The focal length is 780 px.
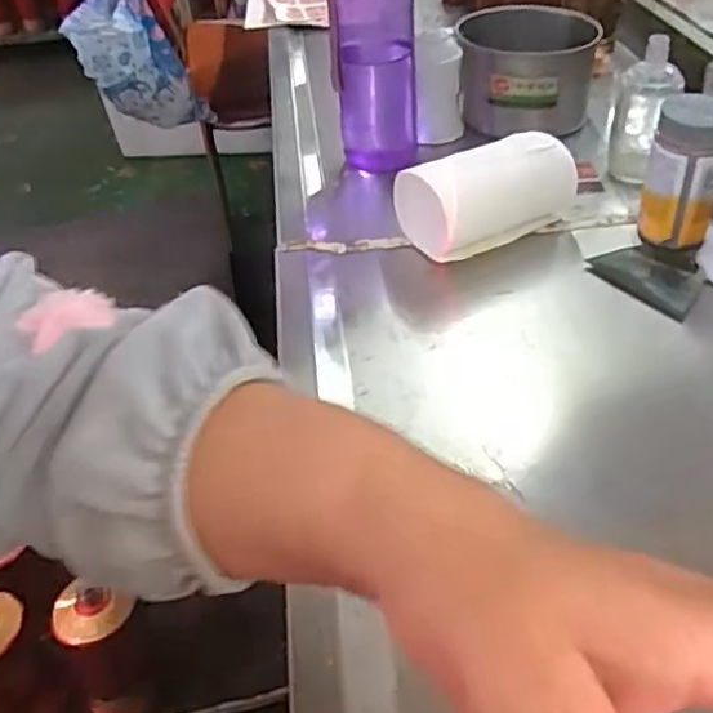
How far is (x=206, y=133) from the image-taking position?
2.213m

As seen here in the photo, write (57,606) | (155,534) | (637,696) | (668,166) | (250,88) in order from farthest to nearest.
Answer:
(250,88) → (57,606) → (668,166) → (155,534) → (637,696)

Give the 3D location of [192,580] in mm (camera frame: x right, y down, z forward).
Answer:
(-54, 73, 274)

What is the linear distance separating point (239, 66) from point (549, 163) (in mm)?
1121

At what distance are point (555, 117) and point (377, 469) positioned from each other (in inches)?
23.64

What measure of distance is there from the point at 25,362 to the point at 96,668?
80.2 cm

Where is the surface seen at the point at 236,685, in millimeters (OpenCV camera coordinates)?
(-139, 380, 982)

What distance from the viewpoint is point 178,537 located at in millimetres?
261

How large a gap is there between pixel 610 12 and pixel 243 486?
848mm

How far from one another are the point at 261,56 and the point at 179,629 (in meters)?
1.065

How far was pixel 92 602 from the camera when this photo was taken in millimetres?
880

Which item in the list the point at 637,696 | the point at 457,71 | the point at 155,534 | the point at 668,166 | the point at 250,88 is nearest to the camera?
the point at 637,696

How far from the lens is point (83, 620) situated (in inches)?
34.53

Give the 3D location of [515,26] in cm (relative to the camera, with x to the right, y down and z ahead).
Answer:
(16.4, -34.0, 76.3)

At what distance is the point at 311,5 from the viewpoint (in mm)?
1056

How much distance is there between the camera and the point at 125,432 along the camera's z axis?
0.252 m

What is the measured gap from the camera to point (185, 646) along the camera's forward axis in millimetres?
1005

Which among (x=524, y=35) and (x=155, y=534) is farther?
(x=524, y=35)

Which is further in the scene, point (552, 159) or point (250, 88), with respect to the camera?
point (250, 88)

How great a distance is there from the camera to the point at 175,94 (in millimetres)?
1397

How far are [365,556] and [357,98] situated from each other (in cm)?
55.6

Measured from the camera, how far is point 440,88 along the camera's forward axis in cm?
70.2

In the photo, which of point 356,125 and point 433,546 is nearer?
point 433,546
